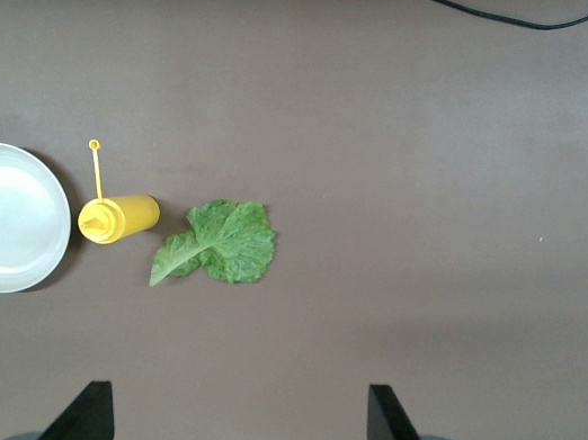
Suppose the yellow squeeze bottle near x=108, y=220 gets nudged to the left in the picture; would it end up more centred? No.
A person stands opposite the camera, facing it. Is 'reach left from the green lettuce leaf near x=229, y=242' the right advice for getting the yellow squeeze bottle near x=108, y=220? No.
